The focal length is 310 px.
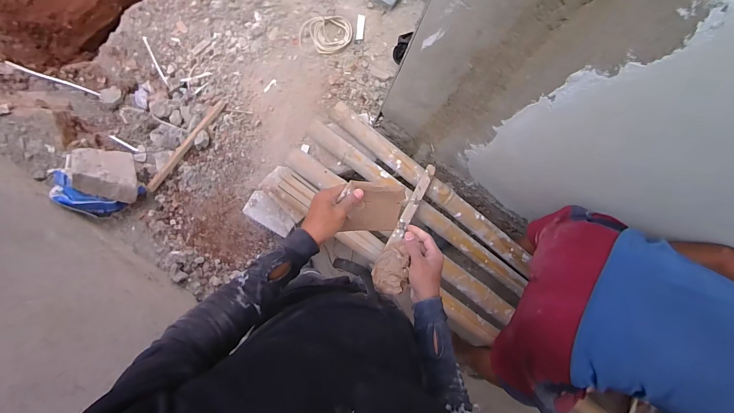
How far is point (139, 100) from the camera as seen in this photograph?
5.481 ft

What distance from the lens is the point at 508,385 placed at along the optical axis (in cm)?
101.4

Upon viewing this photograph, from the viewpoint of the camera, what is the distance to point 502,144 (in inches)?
38.54

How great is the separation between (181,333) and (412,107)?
3.238 feet

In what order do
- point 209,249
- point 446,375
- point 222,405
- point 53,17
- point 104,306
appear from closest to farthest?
point 222,405, point 446,375, point 104,306, point 209,249, point 53,17

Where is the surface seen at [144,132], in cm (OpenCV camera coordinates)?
(-117.9, -39.1, 166.3)

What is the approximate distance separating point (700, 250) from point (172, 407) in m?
1.112

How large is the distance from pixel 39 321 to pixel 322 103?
1.246 m

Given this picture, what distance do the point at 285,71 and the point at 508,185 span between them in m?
1.227

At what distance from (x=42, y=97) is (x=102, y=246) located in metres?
0.961

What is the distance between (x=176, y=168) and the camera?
4.717 feet

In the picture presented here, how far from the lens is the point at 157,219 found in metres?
1.357

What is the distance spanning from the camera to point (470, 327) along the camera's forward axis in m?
1.108

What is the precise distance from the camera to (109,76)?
1.699 m

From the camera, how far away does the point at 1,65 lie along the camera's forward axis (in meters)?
1.475

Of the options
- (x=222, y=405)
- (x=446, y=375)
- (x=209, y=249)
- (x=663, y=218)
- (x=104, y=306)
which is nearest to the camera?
(x=222, y=405)

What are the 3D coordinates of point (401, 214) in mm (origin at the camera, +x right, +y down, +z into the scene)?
(123, 29, 1126)

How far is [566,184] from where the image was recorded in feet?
3.416

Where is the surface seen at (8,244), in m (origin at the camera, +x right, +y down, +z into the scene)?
(-0.927, 0.099, 0.810)

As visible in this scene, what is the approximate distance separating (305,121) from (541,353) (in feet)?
4.330

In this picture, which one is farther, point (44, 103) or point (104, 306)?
point (44, 103)

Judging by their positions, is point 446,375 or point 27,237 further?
point 27,237

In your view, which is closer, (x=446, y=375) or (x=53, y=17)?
(x=446, y=375)
